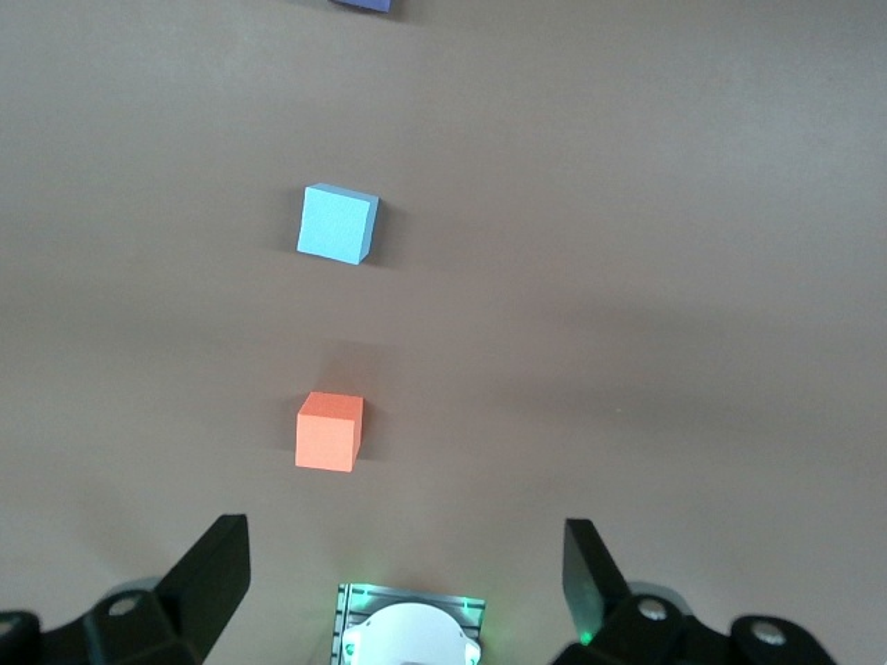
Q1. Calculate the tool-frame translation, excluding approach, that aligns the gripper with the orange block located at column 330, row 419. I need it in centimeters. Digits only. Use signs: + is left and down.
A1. 10.7, 7.4

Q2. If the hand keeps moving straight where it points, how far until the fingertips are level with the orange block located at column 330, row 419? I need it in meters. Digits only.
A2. 0.391

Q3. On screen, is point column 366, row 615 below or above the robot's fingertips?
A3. below

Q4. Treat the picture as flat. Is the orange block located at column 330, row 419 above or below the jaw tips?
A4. above

